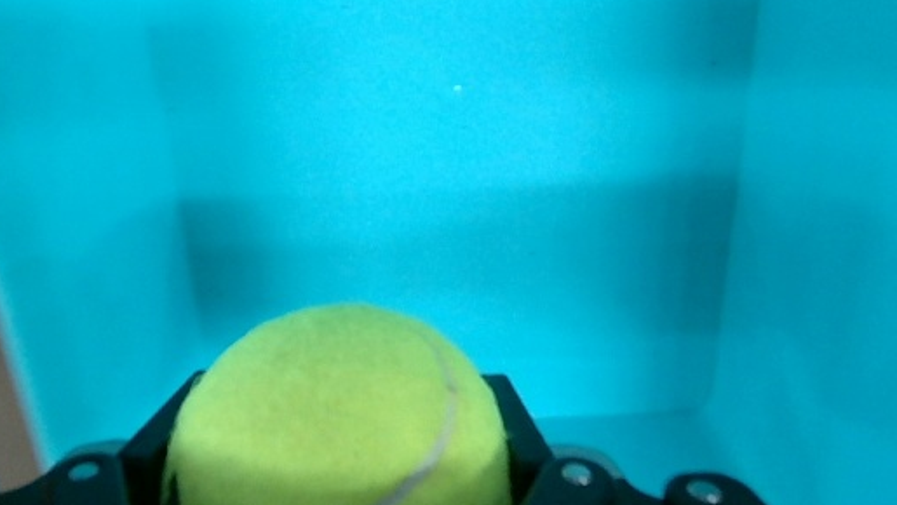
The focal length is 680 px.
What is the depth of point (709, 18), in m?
0.24
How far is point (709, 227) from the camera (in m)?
0.27
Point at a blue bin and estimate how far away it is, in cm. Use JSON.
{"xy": [540, 46], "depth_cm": 24.8}
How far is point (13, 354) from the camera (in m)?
0.18
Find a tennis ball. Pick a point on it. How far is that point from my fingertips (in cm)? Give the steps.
Where the fingertips would meet: at (355, 403), depth ≈ 16.4 cm
Tennis ball: at (338, 446), depth ≈ 10.7 cm
Forward = object depth - fingertip depth = 10.7 - 16.4 = -5.7 cm
Right of the fingertips ≈ 0.1 cm
Down from the fingertips ≈ -1.4 cm
Total distance = √(forward² + right² + down²) = √((-5.7)² + 0.1² + (-1.4)²) = 5.9 cm
